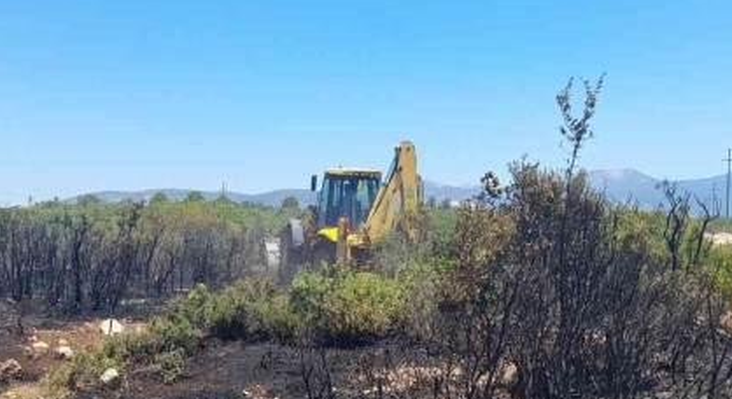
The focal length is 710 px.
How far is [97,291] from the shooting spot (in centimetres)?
1293

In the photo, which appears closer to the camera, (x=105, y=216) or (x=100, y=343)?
(x=100, y=343)

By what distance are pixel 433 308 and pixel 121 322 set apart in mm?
6050

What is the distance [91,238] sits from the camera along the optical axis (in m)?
16.4

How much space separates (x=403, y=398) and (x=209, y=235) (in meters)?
12.8

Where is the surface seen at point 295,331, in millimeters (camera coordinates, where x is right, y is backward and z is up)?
(-1026, -10185, -1920)

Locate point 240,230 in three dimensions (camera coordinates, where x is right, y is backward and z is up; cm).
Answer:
(-398, -2261, -99)

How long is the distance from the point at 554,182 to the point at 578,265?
6.34 meters

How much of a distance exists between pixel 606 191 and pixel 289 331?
4.87 metres

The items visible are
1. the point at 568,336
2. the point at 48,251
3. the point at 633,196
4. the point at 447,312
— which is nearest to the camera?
the point at 568,336

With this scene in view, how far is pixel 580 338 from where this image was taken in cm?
451

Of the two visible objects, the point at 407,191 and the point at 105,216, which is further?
the point at 105,216

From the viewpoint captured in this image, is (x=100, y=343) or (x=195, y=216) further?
(x=195, y=216)

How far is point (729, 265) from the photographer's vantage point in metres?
11.6

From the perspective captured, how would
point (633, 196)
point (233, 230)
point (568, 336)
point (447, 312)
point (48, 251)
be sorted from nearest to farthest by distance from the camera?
1. point (568, 336)
2. point (447, 312)
3. point (633, 196)
4. point (48, 251)
5. point (233, 230)

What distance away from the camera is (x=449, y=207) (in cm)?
3096

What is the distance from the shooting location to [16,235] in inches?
586

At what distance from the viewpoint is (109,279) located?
13.1 meters

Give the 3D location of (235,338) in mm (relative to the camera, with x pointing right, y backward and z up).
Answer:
(-1972, -10654, -2111)

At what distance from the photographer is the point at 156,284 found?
1505cm

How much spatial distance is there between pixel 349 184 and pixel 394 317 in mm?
7606

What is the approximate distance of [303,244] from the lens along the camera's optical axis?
17.2 metres

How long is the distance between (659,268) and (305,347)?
4463 millimetres
